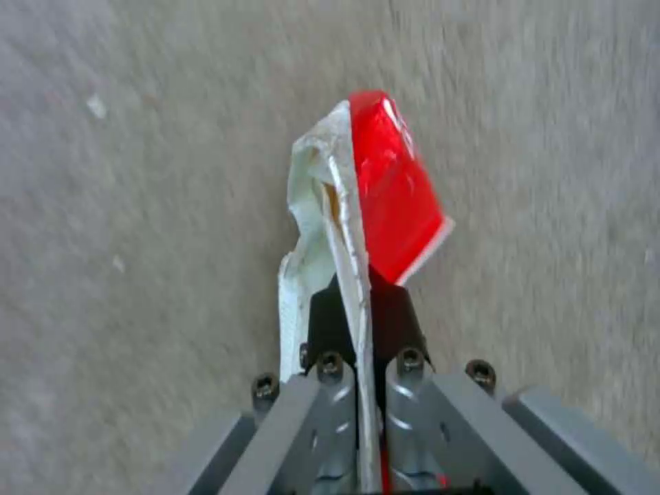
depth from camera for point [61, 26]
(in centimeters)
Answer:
15.3 cm
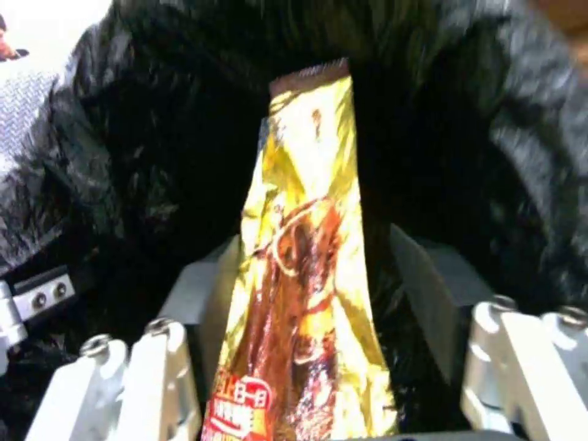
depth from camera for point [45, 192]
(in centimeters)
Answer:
18.6 cm
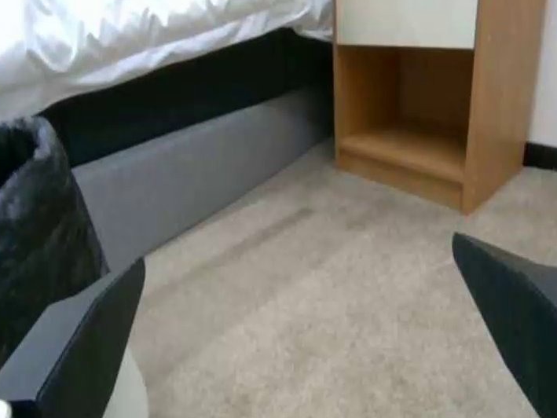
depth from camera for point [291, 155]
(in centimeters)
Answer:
120.2 cm
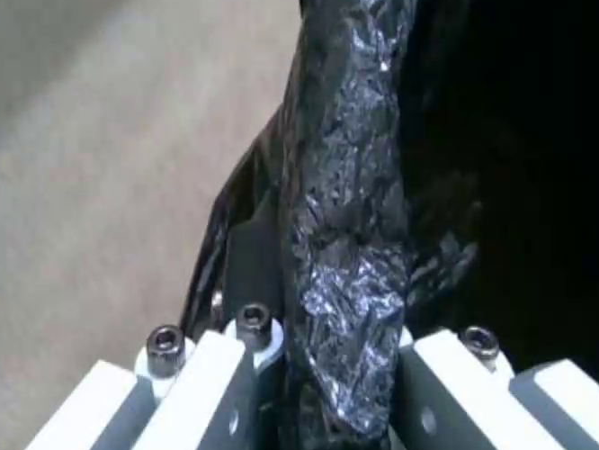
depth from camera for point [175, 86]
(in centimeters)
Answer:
51.4 cm
